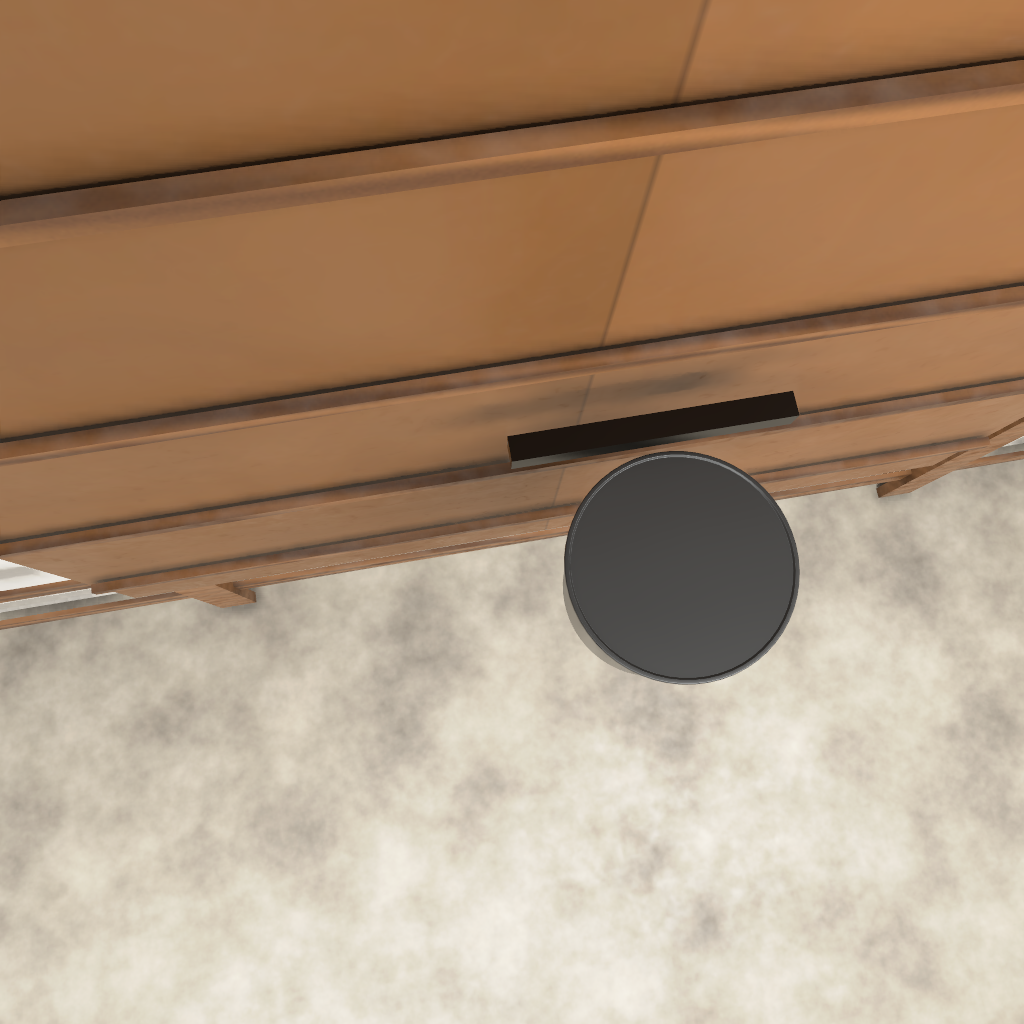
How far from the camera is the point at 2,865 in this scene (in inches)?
90.10

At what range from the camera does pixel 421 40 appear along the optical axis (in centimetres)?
45.5

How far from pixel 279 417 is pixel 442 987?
1.933 meters

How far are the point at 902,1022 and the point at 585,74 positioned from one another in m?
2.594

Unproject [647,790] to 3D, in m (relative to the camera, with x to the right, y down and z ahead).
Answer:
(0.382, 0.786, 2.368)

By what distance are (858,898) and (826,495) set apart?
3.759ft

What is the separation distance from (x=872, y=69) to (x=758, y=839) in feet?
7.263

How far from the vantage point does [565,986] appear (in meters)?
2.253

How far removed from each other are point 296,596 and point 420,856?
81.3 cm

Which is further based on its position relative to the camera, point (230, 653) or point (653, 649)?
point (230, 653)

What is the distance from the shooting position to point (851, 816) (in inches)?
93.09

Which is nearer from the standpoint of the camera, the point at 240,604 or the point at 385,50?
the point at 385,50

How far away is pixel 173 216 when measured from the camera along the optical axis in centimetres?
52.6

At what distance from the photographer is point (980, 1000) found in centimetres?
226.7

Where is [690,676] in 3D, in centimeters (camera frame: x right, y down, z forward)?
(19.4, 17.9, 91.3)

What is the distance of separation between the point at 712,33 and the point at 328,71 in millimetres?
222

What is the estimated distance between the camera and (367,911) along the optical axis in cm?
228.3

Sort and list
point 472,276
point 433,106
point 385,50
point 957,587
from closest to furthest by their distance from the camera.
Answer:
point 385,50
point 433,106
point 472,276
point 957,587

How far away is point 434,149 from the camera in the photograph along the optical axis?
523 millimetres

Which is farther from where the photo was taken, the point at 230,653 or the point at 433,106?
the point at 230,653

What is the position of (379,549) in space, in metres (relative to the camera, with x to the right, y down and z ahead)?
(-0.282, 0.080, 1.785)

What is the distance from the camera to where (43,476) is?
1.007m

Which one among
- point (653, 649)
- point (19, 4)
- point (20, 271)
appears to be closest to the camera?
point (19, 4)
